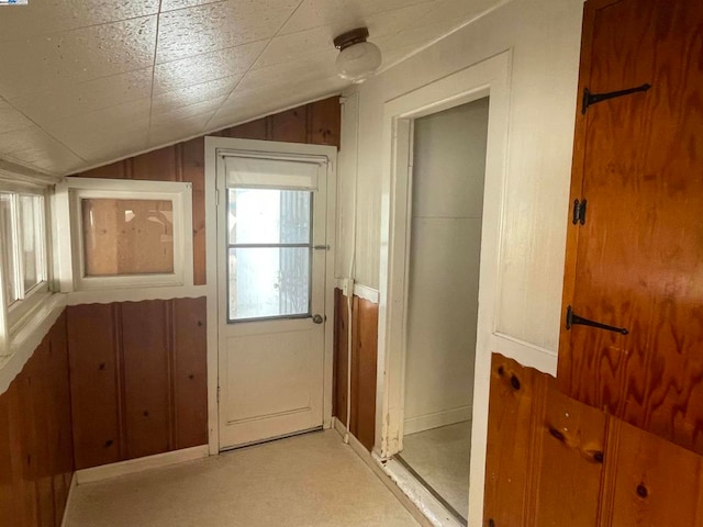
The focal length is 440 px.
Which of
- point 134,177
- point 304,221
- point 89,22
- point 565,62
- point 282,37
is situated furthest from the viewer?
point 304,221

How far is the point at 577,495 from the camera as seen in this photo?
4.62ft

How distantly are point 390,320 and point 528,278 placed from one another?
104 cm

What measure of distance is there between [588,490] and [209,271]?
86.8 inches

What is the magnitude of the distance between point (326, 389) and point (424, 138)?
1833 millimetres

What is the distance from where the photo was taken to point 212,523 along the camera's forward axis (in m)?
2.24

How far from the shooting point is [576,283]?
1.18 meters

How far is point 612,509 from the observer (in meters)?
1.30

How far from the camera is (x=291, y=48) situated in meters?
1.30

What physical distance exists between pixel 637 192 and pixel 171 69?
1.11 m

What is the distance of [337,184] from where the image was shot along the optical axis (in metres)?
2.99

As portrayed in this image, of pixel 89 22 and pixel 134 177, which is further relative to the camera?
pixel 134 177

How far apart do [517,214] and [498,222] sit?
10 centimetres

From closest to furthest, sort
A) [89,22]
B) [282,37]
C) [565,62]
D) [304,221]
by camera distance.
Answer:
[89,22] < [282,37] < [565,62] < [304,221]

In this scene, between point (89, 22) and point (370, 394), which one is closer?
point (89, 22)

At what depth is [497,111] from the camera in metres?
1.65

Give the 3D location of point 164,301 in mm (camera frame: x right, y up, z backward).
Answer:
(-1122, -227, -2650)

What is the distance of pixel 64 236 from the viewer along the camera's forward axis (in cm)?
240

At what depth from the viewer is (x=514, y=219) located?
5.24 ft

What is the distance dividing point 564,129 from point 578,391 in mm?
799

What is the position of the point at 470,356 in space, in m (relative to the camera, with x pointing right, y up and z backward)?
(0.82, -0.64, -3.04)

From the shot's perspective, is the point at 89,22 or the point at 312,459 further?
the point at 312,459

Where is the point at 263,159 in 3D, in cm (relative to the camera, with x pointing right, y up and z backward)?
(-56, 66, -281)
